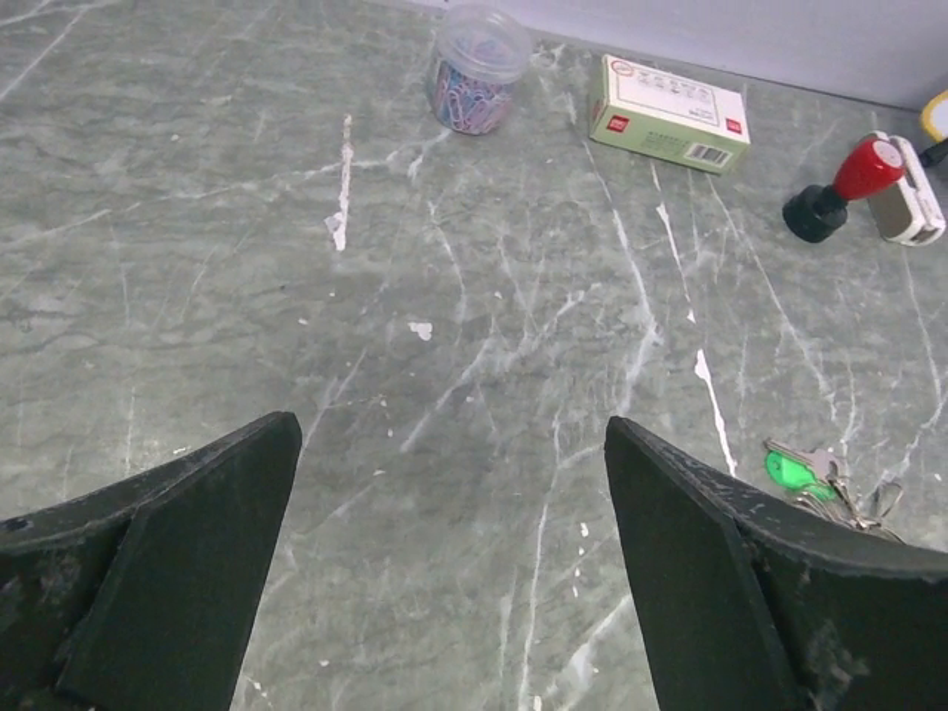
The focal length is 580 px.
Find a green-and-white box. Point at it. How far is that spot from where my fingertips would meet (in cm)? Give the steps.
Where the fingertips would meet: at (477, 432), depth ≈ 14.9 cm
Green-and-white box: at (649, 111), depth ≈ 39.9 cm
Ahead = object depth − fingertip depth = 39.9 − 14.9 = 25.0 cm
Right of the fingertips ≈ 12.1 cm
Down from the fingertips ≈ -19.0 cm
Total distance = √(ahead² + right² + down²) = √(25.0² + 12.1² + (-19.0)²) = 33.7 cm
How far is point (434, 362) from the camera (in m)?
0.313
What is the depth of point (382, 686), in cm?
24.3
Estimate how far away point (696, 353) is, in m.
0.365
